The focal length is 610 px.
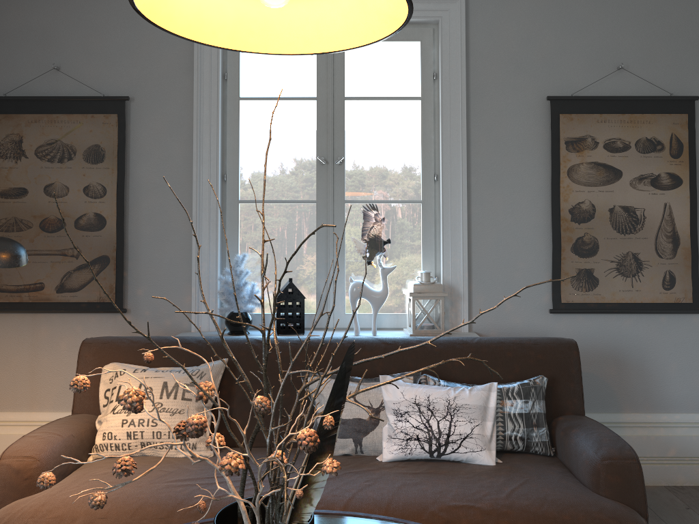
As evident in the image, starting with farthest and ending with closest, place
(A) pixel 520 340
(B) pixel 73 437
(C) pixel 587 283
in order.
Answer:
1. (C) pixel 587 283
2. (A) pixel 520 340
3. (B) pixel 73 437

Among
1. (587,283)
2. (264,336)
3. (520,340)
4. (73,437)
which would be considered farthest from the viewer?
(587,283)

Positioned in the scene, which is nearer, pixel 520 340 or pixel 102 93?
pixel 520 340

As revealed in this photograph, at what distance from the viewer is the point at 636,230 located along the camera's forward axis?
3.10 m

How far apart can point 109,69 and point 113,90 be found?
4.3 inches

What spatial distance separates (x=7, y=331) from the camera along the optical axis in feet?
10.6

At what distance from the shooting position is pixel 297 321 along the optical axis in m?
3.06

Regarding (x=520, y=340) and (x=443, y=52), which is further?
(x=443, y=52)

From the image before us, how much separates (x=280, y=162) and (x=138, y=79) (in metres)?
0.87

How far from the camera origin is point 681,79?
314cm

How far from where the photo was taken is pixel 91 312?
3.18m

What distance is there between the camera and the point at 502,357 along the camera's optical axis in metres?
2.57

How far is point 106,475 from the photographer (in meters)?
2.13

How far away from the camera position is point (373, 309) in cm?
302

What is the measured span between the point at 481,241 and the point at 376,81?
39.8 inches

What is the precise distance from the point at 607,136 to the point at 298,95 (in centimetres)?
161

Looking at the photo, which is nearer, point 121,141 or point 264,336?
point 264,336

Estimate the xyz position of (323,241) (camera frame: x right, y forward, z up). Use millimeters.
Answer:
(-136, 3225, 86)

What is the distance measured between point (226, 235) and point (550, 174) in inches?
68.2

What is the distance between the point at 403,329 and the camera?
3157 millimetres

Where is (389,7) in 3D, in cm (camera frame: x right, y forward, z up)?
(8, 114, 47)

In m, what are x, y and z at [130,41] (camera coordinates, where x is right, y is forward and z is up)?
(-1.16, 3.19, 1.14)

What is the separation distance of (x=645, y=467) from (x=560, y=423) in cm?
103
